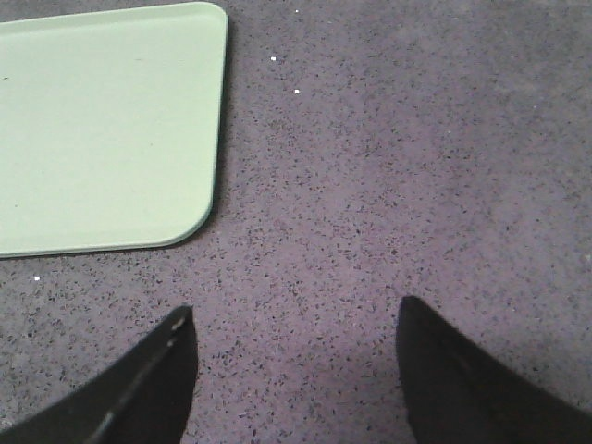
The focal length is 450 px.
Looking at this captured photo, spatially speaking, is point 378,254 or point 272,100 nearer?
point 378,254

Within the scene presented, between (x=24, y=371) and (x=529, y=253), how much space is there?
311mm

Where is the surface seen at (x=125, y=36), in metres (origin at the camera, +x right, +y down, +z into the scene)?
(-0.160, -0.166, 0.437)

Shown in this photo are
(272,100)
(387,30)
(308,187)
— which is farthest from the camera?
(387,30)

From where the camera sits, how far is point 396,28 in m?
0.407

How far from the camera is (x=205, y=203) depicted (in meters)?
0.309

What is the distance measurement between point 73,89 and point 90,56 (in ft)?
0.140

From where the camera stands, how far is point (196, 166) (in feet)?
1.120

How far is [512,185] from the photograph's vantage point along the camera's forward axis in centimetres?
30.7

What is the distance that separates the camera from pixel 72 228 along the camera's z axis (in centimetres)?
32.2

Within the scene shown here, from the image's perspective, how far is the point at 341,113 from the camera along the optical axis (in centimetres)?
35.9

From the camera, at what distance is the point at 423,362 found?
9.4 cm

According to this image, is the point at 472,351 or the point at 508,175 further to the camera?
the point at 508,175

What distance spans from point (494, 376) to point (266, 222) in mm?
241

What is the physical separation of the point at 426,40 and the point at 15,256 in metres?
0.362

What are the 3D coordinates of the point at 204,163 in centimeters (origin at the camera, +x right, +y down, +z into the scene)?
(-6.6, -3.6, 34.0)

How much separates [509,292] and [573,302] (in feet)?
0.113

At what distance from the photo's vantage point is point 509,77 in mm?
360

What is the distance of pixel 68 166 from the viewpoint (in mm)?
353

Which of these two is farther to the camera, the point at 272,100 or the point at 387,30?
the point at 387,30

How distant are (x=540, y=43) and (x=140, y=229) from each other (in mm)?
349

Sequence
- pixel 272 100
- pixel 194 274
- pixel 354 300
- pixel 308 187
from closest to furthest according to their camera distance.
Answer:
1. pixel 354 300
2. pixel 194 274
3. pixel 308 187
4. pixel 272 100

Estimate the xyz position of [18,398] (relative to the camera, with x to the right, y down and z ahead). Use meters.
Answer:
(-0.158, 0.108, 0.265)
